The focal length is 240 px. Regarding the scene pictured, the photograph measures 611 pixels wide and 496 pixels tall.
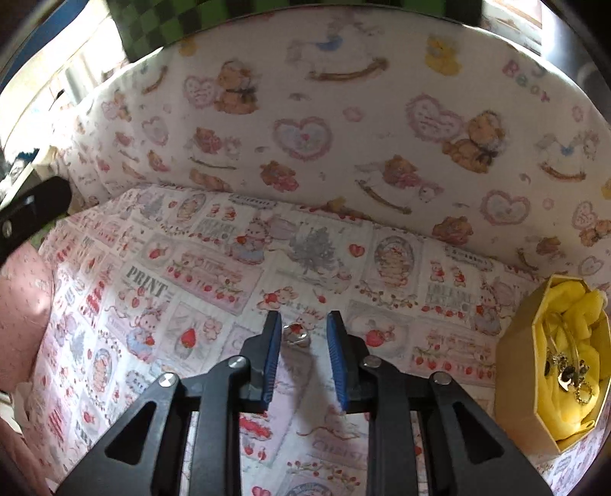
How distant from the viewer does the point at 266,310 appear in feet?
0.454

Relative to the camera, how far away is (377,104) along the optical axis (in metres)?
0.091

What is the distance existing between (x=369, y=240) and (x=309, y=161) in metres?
0.067

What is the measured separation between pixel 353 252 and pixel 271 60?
12.7 cm

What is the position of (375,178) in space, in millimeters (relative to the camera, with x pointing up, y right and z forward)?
(48, 43, 132)

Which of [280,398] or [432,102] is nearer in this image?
[432,102]

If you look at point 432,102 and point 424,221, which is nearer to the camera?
point 432,102

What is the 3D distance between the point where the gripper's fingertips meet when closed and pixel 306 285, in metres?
0.025

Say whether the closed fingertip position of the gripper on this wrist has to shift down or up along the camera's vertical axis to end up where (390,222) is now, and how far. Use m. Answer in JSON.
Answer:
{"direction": "up", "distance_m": 0.062}

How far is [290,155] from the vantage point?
140 mm

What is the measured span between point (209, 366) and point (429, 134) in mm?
176

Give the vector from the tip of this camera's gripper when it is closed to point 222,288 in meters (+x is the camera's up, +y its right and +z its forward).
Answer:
(0.016, -0.055, 0.018)

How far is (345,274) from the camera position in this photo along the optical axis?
0.146m

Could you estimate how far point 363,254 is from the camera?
0.152 metres

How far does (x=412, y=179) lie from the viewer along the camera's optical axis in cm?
12.1

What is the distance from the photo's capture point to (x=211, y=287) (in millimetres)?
147

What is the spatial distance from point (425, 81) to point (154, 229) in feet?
0.743

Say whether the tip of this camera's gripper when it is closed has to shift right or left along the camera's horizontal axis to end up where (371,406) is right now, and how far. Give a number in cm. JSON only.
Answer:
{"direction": "right", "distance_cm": 2.1}

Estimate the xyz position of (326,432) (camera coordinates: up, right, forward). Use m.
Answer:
(-0.093, 0.012, 0.098)

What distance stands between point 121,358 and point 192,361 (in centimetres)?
6.6

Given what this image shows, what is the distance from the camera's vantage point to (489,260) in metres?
0.137

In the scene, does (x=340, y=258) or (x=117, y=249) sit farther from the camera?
(x=117, y=249)

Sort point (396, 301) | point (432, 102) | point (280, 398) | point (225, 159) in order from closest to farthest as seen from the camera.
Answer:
point (432, 102) < point (280, 398) < point (396, 301) < point (225, 159)

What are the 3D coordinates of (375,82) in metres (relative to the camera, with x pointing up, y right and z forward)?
(0.079, 0.033, 0.081)

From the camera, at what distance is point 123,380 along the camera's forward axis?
0.112m

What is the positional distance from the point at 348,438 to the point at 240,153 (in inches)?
7.53

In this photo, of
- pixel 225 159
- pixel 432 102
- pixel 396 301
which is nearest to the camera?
pixel 432 102
